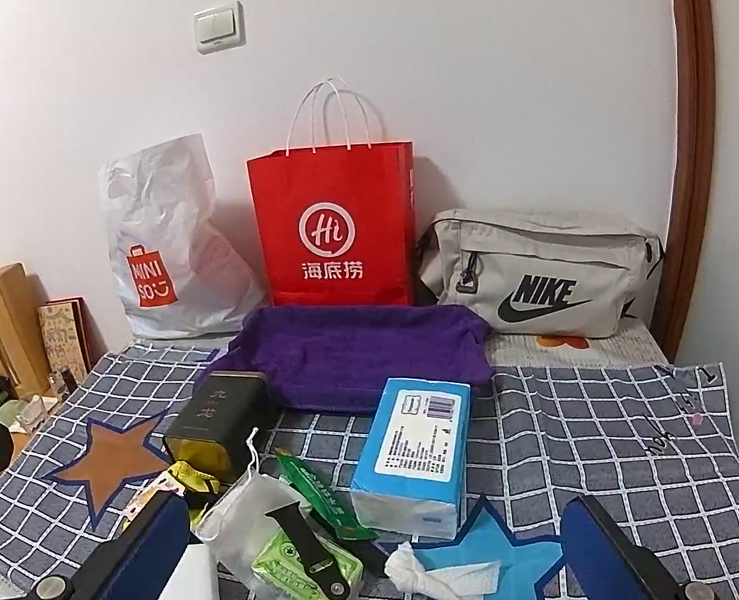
**Estimate depth: the crumpled white tissue located at (449, 575).
1. 23.5 in
2. 11.4 in
3. 48.5 in
4. 100.2 in**
2. 11.4 in

**How far does the camera sit from point (407, 240)?
1. 17.9 in
2. 25.9 in
3. 37.3 in
4. 53.9 in**
2. 25.9 in

**Quick one: depth of point (226, 268)?
1. 51.3 in
2. 26.4 in**
2. 26.4 in

